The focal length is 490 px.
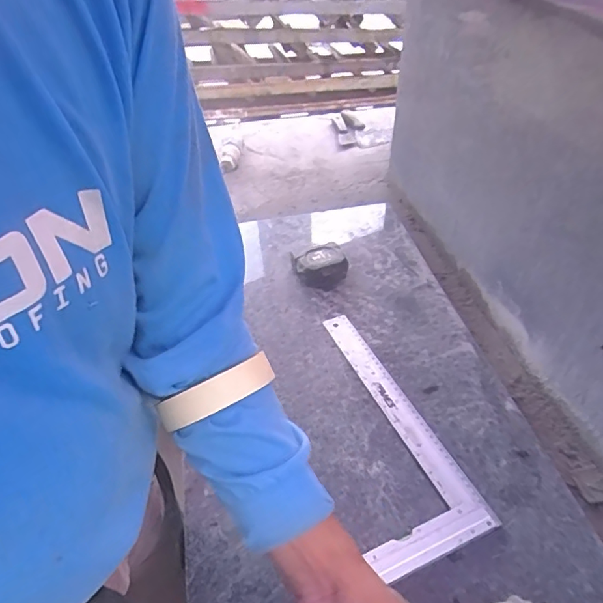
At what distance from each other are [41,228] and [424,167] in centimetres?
82.2

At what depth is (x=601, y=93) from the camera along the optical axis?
50.4cm

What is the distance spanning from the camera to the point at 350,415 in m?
0.635

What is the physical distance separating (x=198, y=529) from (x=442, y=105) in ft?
2.420

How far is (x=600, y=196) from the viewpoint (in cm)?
52.6

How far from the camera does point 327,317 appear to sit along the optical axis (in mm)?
766

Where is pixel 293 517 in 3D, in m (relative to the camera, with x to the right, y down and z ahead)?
(-0.006, 0.166, 0.378)

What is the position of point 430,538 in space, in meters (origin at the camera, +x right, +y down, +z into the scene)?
(0.135, 0.248, 0.513)

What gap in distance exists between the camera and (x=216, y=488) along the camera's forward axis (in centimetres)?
38.3

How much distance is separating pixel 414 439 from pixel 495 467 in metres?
0.097

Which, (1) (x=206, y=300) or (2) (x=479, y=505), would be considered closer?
(1) (x=206, y=300)

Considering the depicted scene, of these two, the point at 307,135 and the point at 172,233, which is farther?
the point at 307,135

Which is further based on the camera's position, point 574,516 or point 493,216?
point 493,216

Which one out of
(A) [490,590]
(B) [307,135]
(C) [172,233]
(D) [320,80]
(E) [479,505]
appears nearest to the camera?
(C) [172,233]

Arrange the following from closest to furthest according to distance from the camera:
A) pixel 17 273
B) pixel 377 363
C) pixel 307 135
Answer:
pixel 17 273 < pixel 377 363 < pixel 307 135

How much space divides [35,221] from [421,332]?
609 mm

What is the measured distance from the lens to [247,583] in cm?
49.4

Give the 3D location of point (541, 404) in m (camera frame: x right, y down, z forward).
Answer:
(0.337, 0.145, 0.687)

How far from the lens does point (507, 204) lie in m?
0.695

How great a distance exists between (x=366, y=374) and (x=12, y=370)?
1.668ft

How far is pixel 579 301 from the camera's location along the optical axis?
0.592 meters

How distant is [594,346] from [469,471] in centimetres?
21.0

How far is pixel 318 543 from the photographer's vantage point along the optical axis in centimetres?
38.4
